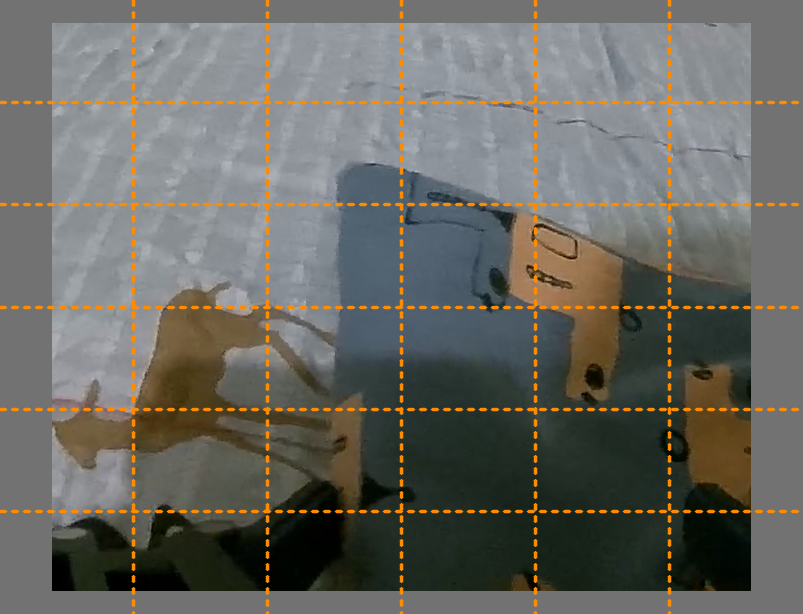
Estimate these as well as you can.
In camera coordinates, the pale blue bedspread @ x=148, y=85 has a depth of 29.0 cm.
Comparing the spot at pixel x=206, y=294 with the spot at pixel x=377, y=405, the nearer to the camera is the spot at pixel x=377, y=405.
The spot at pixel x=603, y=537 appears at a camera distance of 15.3 cm.
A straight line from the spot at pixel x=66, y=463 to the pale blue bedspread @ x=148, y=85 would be 19.7 cm long.
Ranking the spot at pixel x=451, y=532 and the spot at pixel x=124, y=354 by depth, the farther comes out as the spot at pixel x=124, y=354.
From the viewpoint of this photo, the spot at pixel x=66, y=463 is 15.8 cm away.
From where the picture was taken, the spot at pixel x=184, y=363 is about 18.8 cm away.
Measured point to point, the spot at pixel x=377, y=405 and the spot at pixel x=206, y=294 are 8.0 cm apart.
